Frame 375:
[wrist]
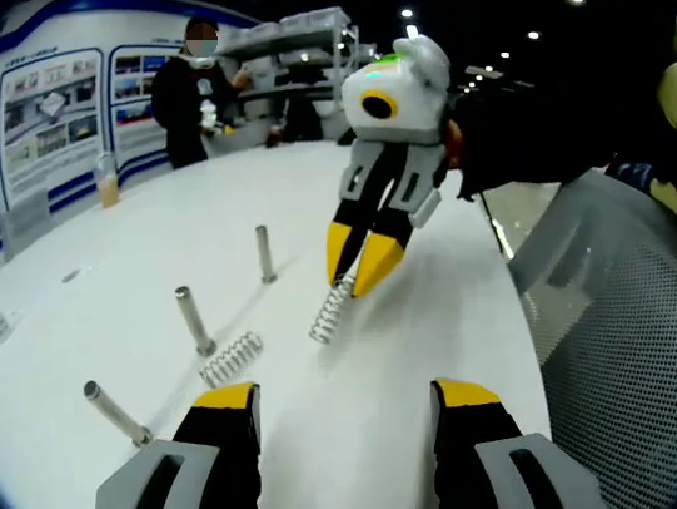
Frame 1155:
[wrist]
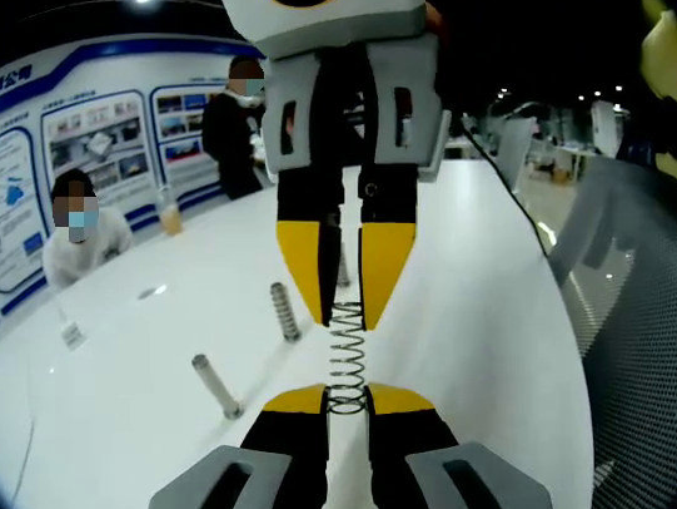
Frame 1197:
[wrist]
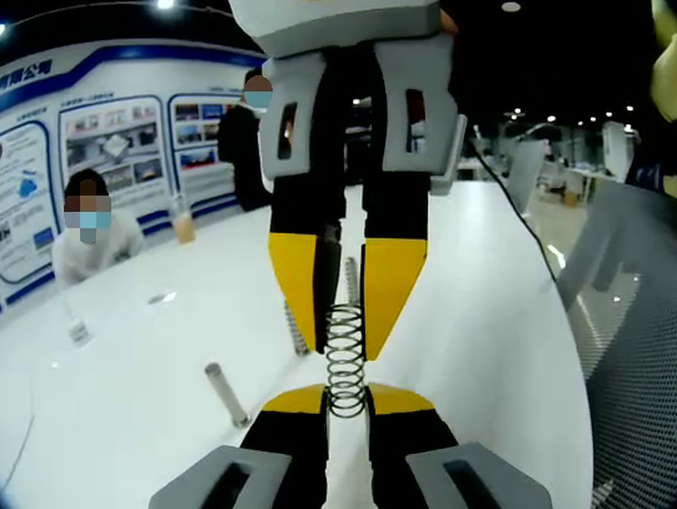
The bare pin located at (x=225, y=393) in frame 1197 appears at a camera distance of 149 mm.
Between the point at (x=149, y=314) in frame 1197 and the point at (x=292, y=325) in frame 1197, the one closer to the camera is the point at (x=292, y=325) in frame 1197.
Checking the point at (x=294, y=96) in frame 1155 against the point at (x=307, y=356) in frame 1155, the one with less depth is the point at (x=294, y=96) in frame 1155.
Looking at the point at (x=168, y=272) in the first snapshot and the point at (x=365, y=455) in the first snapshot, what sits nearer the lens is the point at (x=365, y=455) in the first snapshot.
